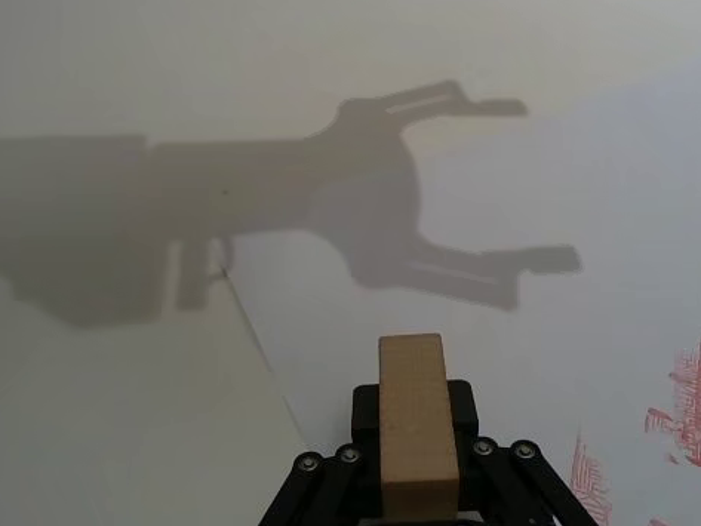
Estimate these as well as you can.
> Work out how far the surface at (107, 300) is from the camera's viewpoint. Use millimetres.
208 mm
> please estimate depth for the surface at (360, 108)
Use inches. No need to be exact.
10 in
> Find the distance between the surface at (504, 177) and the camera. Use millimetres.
232 mm
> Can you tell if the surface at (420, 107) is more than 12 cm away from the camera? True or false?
true
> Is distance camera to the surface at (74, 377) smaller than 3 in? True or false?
false
